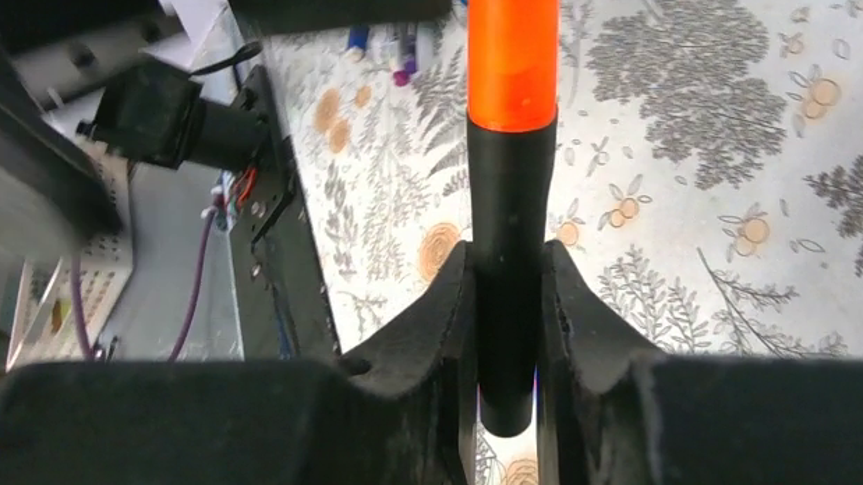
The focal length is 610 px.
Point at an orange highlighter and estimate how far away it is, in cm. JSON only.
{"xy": [512, 45], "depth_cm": 9.7}
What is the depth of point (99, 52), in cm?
16.0
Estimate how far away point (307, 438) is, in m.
0.033
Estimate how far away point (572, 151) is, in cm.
31.6
